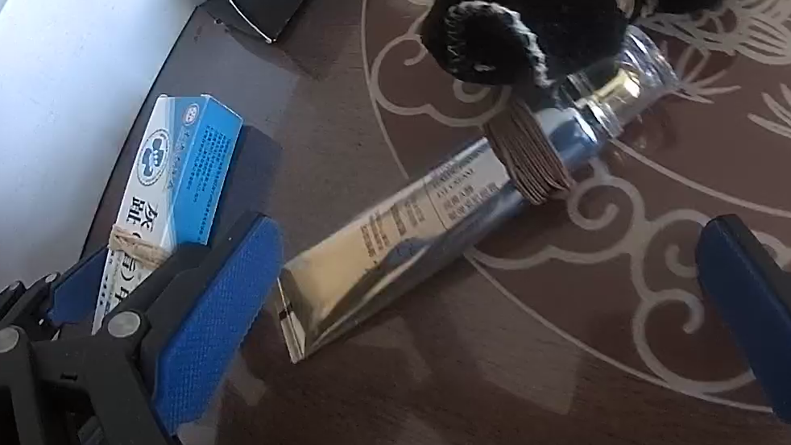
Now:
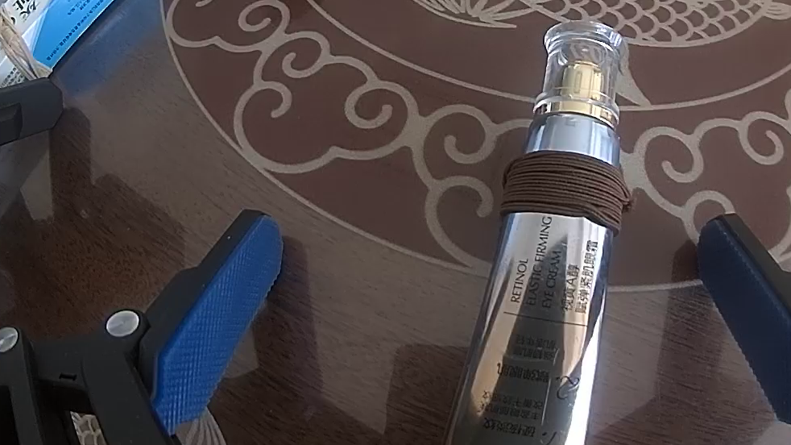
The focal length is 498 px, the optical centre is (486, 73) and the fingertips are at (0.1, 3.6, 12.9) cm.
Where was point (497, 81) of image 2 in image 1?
out of view
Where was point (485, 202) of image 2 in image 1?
out of view
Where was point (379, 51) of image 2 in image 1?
[779, 214]
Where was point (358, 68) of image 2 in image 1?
[764, 242]
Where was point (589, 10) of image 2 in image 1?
out of view
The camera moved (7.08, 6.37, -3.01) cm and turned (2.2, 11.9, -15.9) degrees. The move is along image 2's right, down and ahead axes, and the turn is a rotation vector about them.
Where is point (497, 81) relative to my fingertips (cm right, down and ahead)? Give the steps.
Same point in image 1: out of view, so can't triangulate
Depth ≈ 14.4 cm
Right of the camera = (x - centre x) × depth / focal length = (497 - 486) × 14.4 / 498 = 0.3 cm
Down from the camera = (y - centre y) × depth / focal length = (81 - 73) × 14.4 / 498 = 0.2 cm
From the fingertips = (right, down, depth) - fingertips = (0.3, 0.2, 14.4) - (0.1, 3.6, 12.9) = (0.2, -3.4, 1.5) cm
Between the fingers? no
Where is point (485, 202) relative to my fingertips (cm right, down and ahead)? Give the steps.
Same point in image 1: out of view, so can't triangulate
Depth ≈ 12.3 cm
Right of the camera = (x - centre x) × depth / focal length = (485 - 486) × 12.3 / 498 = 0.0 cm
Down from the camera = (y - centre y) × depth / focal length = (202 - 73) × 12.3 / 498 = 3.2 cm
From the fingertips = (right, down, depth) - fingertips = (0.0, 3.2, 12.3) - (0.1, 3.6, 12.9) = (-0.1, -0.4, -0.6) cm
Between the fingers? yes
